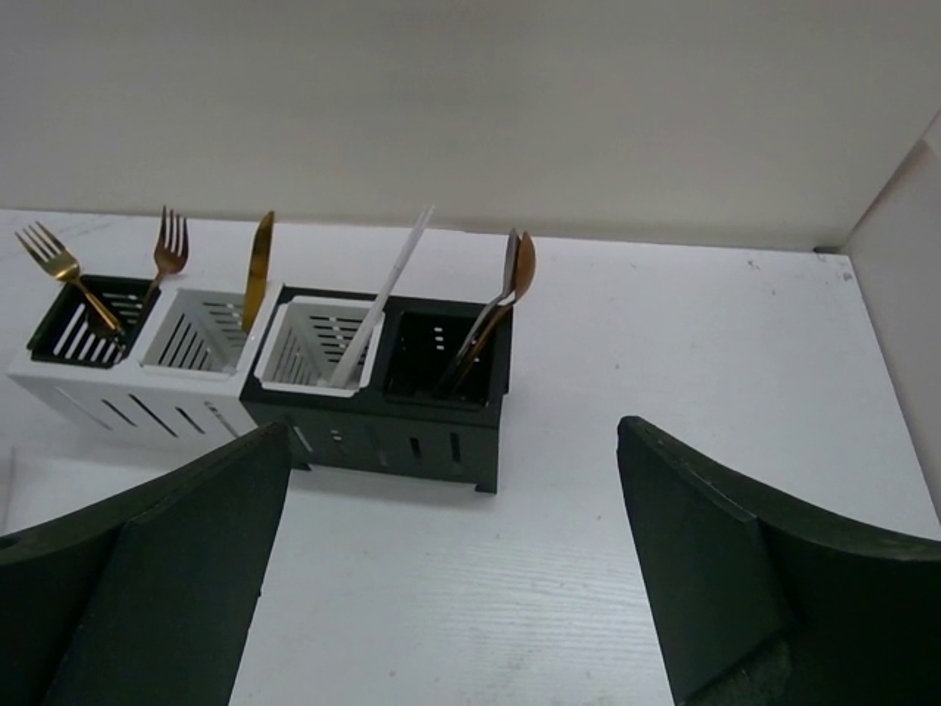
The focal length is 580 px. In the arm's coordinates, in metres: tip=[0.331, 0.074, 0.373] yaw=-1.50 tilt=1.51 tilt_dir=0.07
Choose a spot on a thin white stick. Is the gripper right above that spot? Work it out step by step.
Thin white stick: at (341, 375)
Spot straight below the gripper: (482, 660)
Offset right in the picture ≈ -0.107 m
Offset up in the picture ≈ 0.192 m
Picture right, in the arm's axes = (cos(yaw), sin(yaw)) = (cos(-1.50), sin(-1.50)) = (0.071, -0.997)
Picture up, in the arm's axes = (-sin(yaw), cos(yaw)) = (0.997, 0.071)
Move = offset right × picture right + offset up × picture up = -0.107 × (0.071, -0.997) + 0.192 × (0.997, 0.071) = (0.184, 0.120) m
Goal = tip + move = (0.331, 0.074) + (0.184, 0.120) = (0.515, 0.194) m
Distance to move = √(0.184² + 0.120²) = 0.220 m
Lined up (within 0.02 m)? 0.220 ≥ 0.02, so no
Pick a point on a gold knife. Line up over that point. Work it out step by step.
Gold knife: at (266, 228)
Spot straight below the gripper: (482, 660)
Offset right in the picture ≈ -0.154 m
Offset up in the picture ≈ 0.266 m
Picture right, in the arm's axes = (cos(yaw), sin(yaw)) = (cos(-1.50), sin(-1.50)) = (0.071, -0.997)
Picture up, in the arm's axes = (-sin(yaw), cos(yaw)) = (0.997, 0.071)
Move = offset right × picture right + offset up × picture up = -0.154 × (0.071, -0.997) + 0.266 × (0.997, 0.071) = (0.254, 0.172) m
Goal = tip + move = (0.331, 0.074) + (0.254, 0.172) = (0.585, 0.246) m
Distance to move = √(0.254² + 0.172²) = 0.307 m
Lined up already (within 0.02 m)? 0.307 ≥ 0.02, so no
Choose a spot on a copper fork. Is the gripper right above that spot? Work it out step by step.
Copper fork: at (171, 253)
Spot straight below the gripper: (482, 660)
Offset right in the picture ≈ -0.239 m
Offset up in the picture ≈ 0.267 m
Picture right, in the arm's axes = (cos(yaw), sin(yaw)) = (cos(-1.50), sin(-1.50)) = (0.071, -0.997)
Picture up, in the arm's axes = (-sin(yaw), cos(yaw)) = (0.997, 0.071)
Move = offset right × picture right + offset up × picture up = -0.239 × (0.071, -0.997) + 0.267 × (0.997, 0.071) = (0.249, 0.257) m
Goal = tip + move = (0.331, 0.074) + (0.249, 0.257) = (0.580, 0.331) m
Distance to move = √(0.249² + 0.257²) = 0.358 m
Lined up (within 0.02 m)? 0.358 ≥ 0.02, so no
